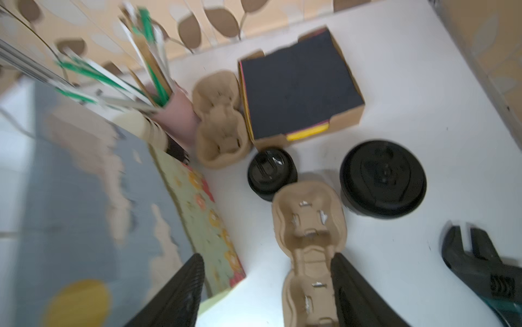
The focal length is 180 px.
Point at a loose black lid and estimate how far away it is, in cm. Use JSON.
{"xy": [271, 173], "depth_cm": 31.9}
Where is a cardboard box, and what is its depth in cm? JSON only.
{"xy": [299, 84], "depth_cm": 36.5}
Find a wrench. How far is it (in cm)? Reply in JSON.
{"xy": [479, 260], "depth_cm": 23.8}
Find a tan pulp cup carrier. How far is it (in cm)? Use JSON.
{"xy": [310, 226], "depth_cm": 31.7}
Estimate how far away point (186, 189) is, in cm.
28.6
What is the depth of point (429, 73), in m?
0.365
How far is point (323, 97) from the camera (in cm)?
33.8
